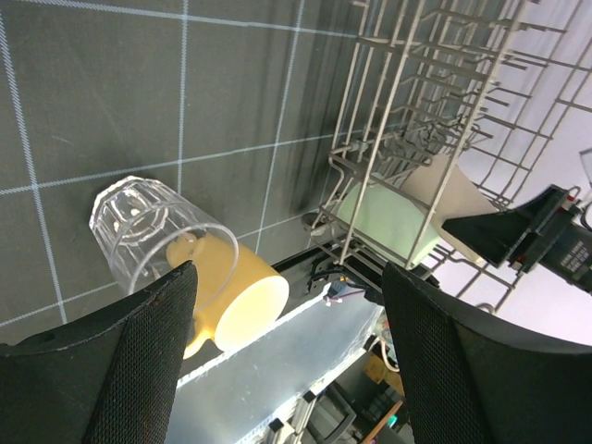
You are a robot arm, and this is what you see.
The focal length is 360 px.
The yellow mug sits 0.163 metres from the gripper's fingertips.
